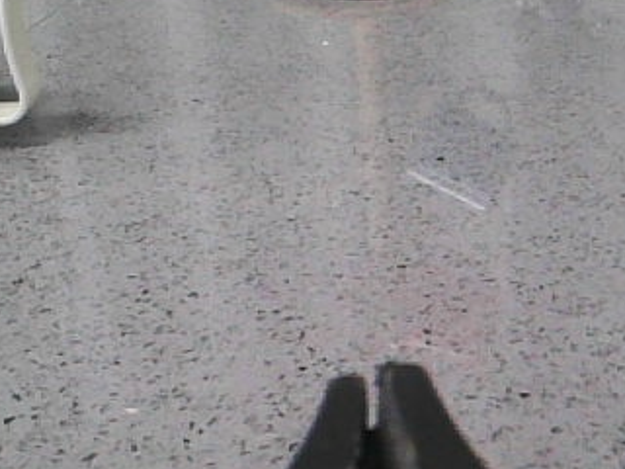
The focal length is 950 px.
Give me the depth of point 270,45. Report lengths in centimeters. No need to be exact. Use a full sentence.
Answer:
From where the picture was taken, point 270,45 is about 50 centimeters away.
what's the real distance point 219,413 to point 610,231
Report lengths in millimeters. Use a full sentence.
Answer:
A straight line from point 219,413 to point 610,231 would be 144 millimeters long.
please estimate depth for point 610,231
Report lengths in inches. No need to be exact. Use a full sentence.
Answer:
Measured from the camera, point 610,231 is 12 inches away.
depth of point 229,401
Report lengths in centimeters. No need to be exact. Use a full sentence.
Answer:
The distance from the camera to point 229,401 is 24 centimeters.
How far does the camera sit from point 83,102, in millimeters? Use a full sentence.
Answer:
From the lens, point 83,102 is about 432 millimeters away.
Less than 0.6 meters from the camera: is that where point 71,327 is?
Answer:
Yes.
